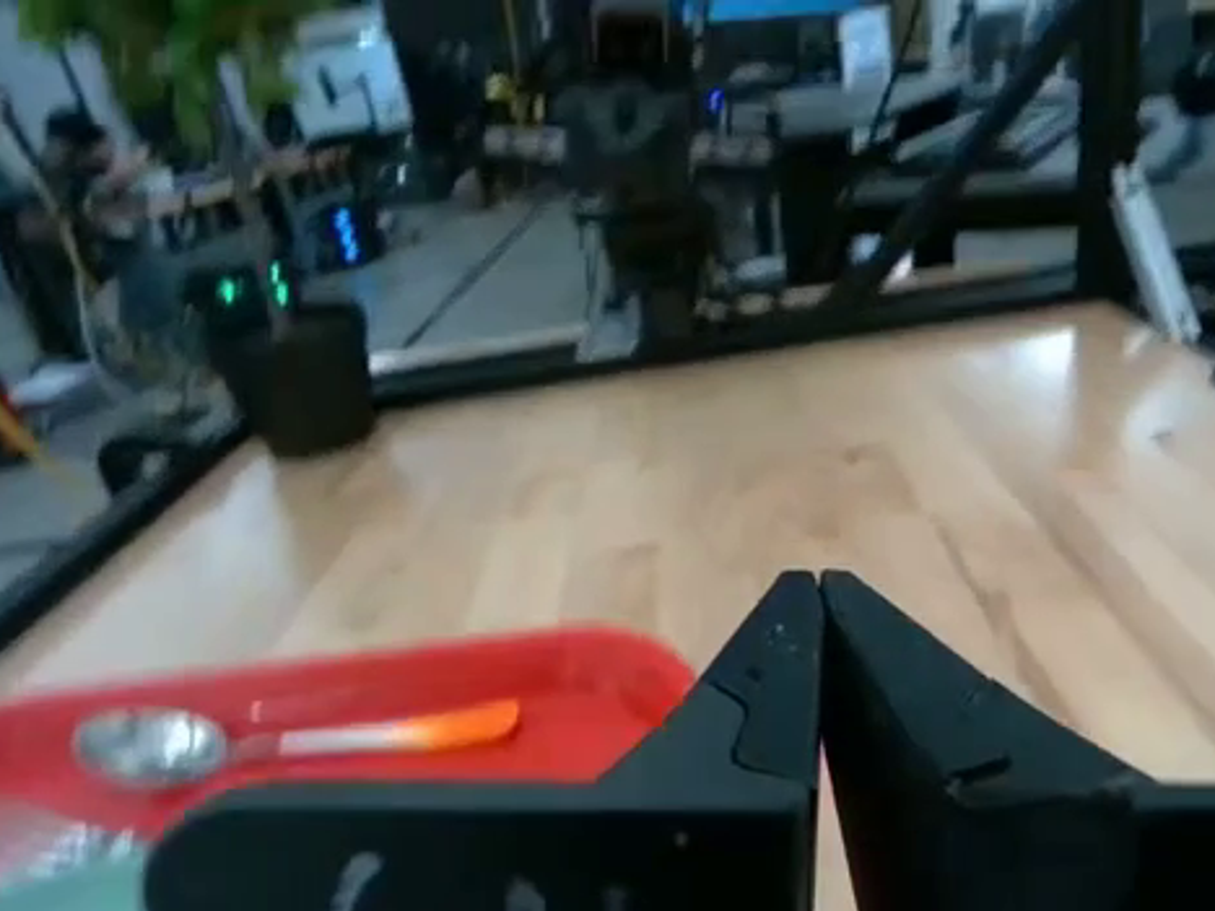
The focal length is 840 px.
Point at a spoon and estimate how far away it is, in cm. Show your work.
Position in the image: (157, 748)
Edge pixels: (73, 751), (497, 740)
Size in pixels = sqrt((497 - 73)^2 + (751 - 740)^2) = 424 px
Physical size ≈ 16.4 cm
Distance = focal length * physical size / size in pixels = 840 * 16.4 / 424 = 32.5 cm
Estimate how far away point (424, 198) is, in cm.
587.8
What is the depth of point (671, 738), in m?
0.065
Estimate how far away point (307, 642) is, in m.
0.410
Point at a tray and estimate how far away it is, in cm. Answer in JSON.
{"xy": [601, 678], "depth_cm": 34.0}
